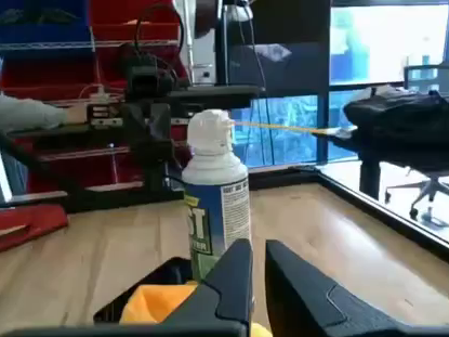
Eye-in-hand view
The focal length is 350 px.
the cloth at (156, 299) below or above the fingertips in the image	below
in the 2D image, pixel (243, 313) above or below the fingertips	below
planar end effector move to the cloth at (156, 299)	8 centimetres left, then 15 centimetres down
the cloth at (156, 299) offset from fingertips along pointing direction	18 centimetres
